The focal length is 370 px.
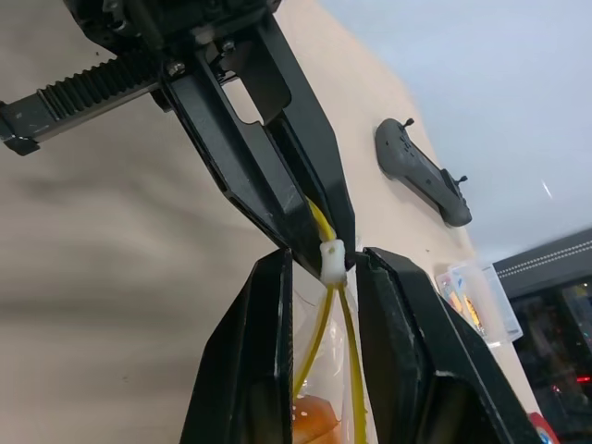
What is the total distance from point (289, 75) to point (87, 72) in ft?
0.195

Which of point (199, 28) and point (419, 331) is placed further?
point (199, 28)

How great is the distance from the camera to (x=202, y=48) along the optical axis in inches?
3.97

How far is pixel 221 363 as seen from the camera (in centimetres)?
6.3

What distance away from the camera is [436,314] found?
0.218 ft

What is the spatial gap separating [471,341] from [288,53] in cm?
8.9

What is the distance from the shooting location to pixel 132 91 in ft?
0.344

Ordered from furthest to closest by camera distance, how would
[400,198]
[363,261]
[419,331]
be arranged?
[400,198]
[363,261]
[419,331]

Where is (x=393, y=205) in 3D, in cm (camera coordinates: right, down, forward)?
(12.3, -2.0, 43.6)

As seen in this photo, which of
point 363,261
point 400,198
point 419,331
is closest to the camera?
point 419,331

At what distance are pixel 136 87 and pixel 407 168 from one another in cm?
39.3

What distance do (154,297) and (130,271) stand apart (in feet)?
0.052

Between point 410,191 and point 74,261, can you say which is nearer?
point 74,261

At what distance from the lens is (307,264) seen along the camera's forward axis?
0.336 feet

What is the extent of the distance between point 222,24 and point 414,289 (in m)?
0.085

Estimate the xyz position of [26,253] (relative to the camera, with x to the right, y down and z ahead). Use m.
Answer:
(-0.101, 0.012, 0.136)

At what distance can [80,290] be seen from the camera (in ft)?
0.475

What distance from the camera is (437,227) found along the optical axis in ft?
1.713

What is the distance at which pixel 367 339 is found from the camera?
78mm

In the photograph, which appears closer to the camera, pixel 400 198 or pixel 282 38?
pixel 282 38

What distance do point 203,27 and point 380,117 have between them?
0.488 meters

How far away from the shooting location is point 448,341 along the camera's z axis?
2.43 inches

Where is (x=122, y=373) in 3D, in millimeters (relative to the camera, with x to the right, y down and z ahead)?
(-68, 61, 144)
